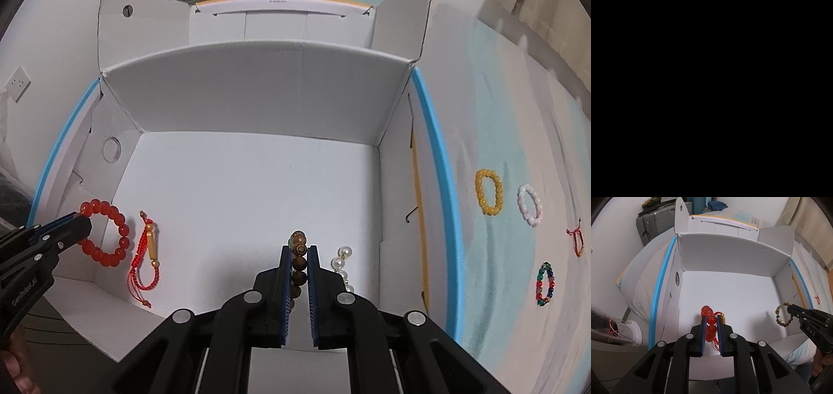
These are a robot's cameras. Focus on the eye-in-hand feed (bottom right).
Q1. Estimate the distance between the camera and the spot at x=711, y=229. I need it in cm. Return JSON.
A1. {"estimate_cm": 32.9}

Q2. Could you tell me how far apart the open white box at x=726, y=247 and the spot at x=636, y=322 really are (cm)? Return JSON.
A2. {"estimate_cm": 40.1}

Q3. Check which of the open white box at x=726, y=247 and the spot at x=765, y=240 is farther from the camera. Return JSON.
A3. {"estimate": "spot at x=765, y=240"}

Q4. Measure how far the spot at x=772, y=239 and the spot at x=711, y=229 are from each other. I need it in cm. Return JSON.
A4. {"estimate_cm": 26.8}

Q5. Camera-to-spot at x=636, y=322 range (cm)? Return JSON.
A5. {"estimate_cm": 26.6}

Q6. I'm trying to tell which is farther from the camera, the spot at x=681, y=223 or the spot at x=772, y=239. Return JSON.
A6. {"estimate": "spot at x=772, y=239"}

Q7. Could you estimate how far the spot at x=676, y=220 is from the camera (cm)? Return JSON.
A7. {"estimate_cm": 13.9}

